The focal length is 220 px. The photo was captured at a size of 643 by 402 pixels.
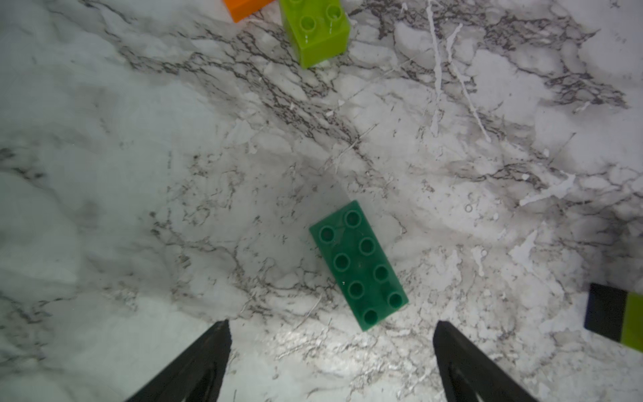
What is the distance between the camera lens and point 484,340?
0.151 metres

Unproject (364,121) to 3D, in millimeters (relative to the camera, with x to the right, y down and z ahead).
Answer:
(23, -50, 145)

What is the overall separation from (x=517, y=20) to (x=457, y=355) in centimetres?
20.4

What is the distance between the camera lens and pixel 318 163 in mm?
142

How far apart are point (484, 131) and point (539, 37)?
0.076 meters

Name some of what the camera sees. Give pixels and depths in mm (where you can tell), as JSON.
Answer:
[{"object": "orange brick", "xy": [243, 8]}, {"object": "lime brick", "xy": [316, 31], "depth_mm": 124}, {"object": "dark green brick", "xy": [358, 266], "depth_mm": 125}]

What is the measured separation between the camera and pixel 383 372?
5.68 inches

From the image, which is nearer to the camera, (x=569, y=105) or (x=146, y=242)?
(x=146, y=242)

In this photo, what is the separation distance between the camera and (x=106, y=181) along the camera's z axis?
13.0 cm

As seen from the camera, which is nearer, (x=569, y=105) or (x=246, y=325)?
(x=246, y=325)

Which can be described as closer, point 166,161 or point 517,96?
point 166,161

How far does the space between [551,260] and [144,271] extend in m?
0.264

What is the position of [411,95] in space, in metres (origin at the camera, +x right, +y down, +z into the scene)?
(0.055, -0.067, 0.148)

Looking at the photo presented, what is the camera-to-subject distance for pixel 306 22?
0.123 m

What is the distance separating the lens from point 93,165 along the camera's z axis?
0.426 ft

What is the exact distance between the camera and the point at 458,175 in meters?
0.150

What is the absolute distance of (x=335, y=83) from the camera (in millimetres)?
144

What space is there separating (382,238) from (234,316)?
0.102 meters
